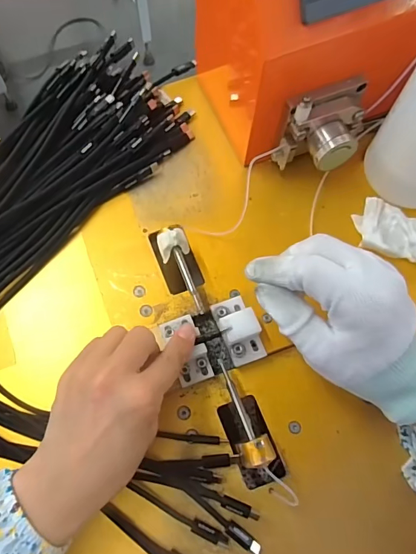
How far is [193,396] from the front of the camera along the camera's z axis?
307mm

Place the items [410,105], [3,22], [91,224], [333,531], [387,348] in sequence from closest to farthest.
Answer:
1. [387,348]
2. [333,531]
3. [410,105]
4. [91,224]
5. [3,22]

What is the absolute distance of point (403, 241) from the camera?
352 millimetres

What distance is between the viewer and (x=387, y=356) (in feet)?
0.786

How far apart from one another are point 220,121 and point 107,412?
296 millimetres

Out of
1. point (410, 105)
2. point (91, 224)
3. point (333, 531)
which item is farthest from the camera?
point (91, 224)

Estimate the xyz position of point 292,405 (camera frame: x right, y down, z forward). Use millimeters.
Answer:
(61, 95, 308)

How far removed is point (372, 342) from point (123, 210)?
22.9 cm

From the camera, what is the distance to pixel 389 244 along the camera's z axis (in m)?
0.356

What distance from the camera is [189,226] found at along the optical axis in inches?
14.26

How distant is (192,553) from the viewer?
0.267 metres

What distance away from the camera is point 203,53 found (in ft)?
1.345

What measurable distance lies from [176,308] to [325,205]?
0.157 meters

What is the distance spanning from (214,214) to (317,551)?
263 mm

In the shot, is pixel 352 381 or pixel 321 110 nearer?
pixel 352 381

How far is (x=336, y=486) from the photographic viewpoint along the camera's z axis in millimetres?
289

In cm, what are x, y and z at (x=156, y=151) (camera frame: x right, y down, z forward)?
(-4.8, -11.1, 37.5)

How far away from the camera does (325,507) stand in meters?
0.283

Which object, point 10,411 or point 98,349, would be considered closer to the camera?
point 98,349

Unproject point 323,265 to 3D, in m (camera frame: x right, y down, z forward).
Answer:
(0.063, -0.006, 0.241)

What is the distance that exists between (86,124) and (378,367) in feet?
0.996

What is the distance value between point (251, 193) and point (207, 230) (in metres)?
0.052
